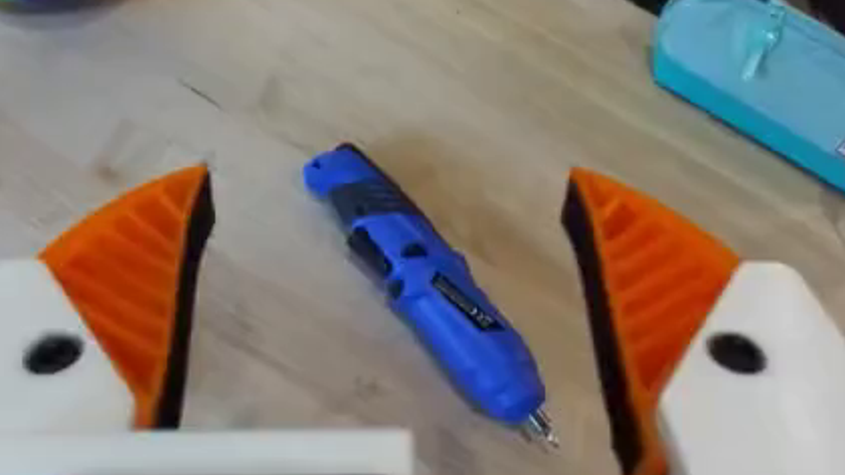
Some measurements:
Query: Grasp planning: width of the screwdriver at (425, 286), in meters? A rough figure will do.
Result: 0.05
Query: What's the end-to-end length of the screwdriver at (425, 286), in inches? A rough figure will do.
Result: 9
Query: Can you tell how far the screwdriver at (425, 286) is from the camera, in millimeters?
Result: 429
